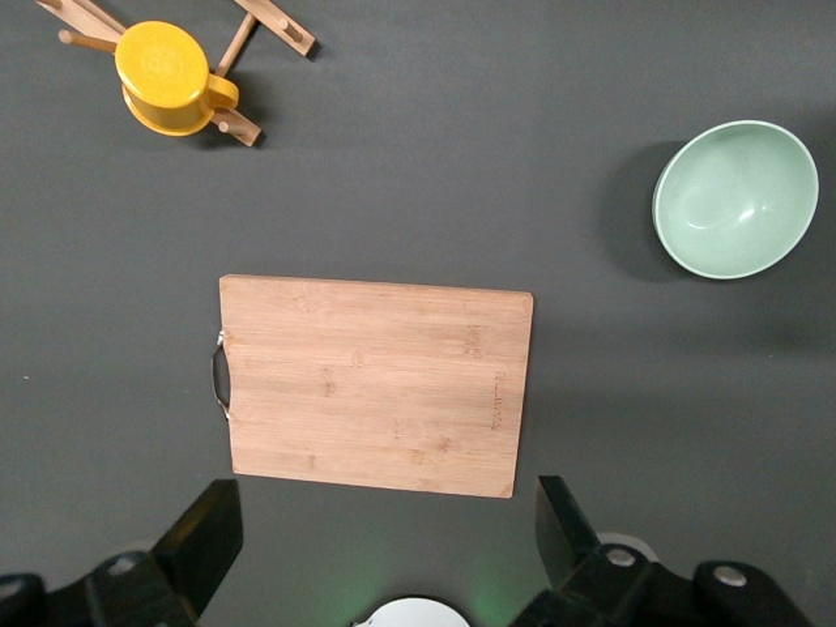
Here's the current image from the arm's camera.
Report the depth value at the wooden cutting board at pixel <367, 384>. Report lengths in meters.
0.552 meters.

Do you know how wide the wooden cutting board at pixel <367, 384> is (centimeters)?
32.4 centimeters.

